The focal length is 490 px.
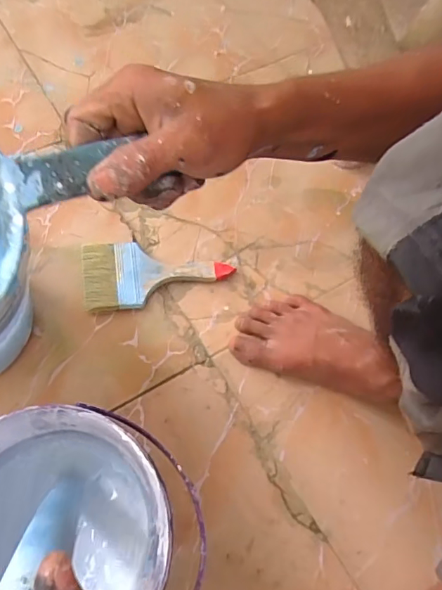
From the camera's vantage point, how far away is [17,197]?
0.249 m

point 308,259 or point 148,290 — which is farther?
point 308,259

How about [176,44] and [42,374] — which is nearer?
[42,374]

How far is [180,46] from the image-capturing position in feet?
2.843

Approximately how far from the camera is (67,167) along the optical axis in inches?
10.22

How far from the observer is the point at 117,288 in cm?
61.8

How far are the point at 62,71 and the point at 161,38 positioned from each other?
0.648ft

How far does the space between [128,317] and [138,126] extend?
36.9 cm

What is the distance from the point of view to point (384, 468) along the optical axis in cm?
61.3

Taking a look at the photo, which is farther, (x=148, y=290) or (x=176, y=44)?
(x=176, y=44)

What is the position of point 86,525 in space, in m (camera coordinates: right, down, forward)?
(-0.137, 0.229, 0.483)

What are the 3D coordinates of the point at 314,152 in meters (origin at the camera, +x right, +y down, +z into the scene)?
(0.066, -0.105, 0.366)

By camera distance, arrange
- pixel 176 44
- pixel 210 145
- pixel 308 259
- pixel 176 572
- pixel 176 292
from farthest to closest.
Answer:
pixel 176 44
pixel 308 259
pixel 176 292
pixel 176 572
pixel 210 145

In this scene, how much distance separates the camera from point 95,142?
270 millimetres

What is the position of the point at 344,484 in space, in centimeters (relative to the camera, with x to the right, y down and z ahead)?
(13.6, 21.5, 59.7)

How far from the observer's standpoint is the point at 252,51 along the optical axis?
89.0 cm

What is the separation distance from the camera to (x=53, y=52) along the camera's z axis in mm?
796

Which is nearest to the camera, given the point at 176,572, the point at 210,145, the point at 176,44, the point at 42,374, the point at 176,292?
the point at 210,145

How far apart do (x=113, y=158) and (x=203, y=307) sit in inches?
15.84

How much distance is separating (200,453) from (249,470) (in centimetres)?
5.9

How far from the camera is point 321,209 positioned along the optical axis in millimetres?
742

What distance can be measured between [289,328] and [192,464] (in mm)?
201

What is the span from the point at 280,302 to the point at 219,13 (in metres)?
0.598
